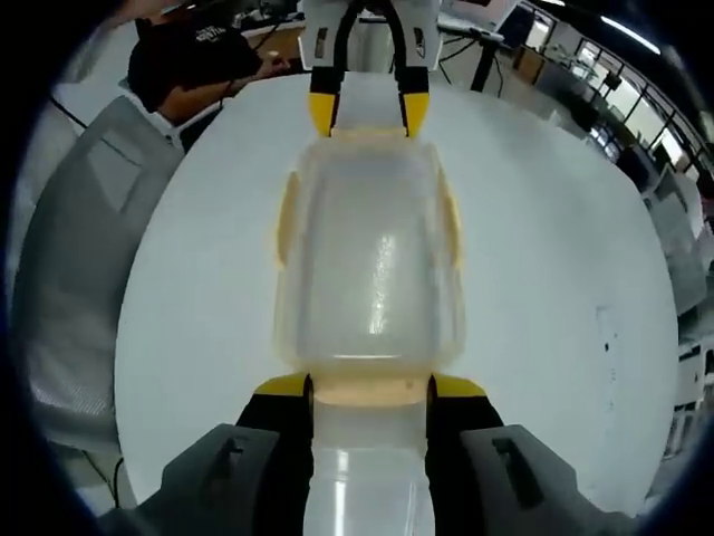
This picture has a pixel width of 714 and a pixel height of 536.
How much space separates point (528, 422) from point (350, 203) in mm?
261

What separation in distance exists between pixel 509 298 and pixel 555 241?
116mm

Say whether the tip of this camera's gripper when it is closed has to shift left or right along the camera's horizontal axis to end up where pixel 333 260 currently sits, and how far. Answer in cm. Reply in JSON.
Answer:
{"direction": "left", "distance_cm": 3.7}

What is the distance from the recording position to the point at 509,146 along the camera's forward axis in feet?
0.900

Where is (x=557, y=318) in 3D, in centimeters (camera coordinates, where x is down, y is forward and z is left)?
(4.8, 18.0, -19.6)

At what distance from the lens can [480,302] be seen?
18.4cm

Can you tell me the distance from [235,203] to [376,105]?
24.3cm

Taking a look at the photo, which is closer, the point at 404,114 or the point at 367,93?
the point at 404,114

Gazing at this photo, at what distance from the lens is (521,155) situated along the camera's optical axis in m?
0.270

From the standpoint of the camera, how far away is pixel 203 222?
0.202 m

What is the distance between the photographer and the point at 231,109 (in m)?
0.290

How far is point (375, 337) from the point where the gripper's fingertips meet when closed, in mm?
38

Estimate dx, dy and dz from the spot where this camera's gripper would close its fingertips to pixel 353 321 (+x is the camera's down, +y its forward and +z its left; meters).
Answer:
(-0.020, 0.042, 0.020)

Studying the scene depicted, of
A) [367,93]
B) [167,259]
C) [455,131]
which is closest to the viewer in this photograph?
[167,259]

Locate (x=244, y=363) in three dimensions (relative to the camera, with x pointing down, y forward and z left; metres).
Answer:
(0.071, 0.158, 0.094)

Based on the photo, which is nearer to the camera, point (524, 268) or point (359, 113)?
point (524, 268)

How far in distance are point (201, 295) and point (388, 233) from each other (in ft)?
0.576

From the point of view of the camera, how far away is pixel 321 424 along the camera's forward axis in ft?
0.475

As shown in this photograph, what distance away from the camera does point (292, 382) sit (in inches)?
3.76

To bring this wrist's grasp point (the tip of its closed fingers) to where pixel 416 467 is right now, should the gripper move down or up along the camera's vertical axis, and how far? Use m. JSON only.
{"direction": "down", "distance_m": 0.095}

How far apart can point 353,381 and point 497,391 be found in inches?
5.15

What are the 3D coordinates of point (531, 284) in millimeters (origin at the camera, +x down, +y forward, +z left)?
(12, 192, -165)

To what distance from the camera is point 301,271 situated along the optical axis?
0.182 metres

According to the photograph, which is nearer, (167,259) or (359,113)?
(167,259)

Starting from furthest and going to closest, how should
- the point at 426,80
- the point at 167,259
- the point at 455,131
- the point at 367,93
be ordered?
1. the point at 367,93
2. the point at 455,131
3. the point at 167,259
4. the point at 426,80

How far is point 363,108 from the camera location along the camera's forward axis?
281mm

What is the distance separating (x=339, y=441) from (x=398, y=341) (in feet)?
0.293
